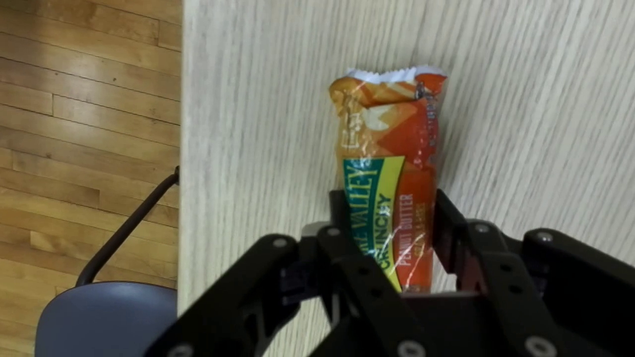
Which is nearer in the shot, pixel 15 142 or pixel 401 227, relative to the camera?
pixel 401 227

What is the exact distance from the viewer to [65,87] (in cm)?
101.1

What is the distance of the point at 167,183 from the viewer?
0.953m

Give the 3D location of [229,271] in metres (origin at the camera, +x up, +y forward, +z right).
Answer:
(-0.027, 0.105, -0.026)

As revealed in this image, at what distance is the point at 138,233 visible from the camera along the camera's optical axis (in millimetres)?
1168

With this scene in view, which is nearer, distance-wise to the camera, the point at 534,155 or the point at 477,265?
the point at 477,265

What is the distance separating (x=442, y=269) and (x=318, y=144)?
0.092 meters

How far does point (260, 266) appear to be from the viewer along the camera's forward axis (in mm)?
108

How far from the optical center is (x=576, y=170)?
0.169 m

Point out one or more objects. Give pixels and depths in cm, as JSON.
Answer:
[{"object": "slick wrapper", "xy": [416, 186], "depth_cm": 14.8}, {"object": "granola bar", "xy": [387, 134], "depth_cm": 14.2}, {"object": "table", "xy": [258, 148], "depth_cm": 17.3}]

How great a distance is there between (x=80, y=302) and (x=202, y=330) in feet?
2.232

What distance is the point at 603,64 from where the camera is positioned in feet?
0.503

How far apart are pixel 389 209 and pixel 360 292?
0.065 m

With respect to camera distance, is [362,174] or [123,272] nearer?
[362,174]

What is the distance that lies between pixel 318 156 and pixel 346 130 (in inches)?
1.16

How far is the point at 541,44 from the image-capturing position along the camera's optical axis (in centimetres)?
15.2

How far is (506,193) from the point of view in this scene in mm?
174

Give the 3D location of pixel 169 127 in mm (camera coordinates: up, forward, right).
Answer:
(145, 1035, -428)
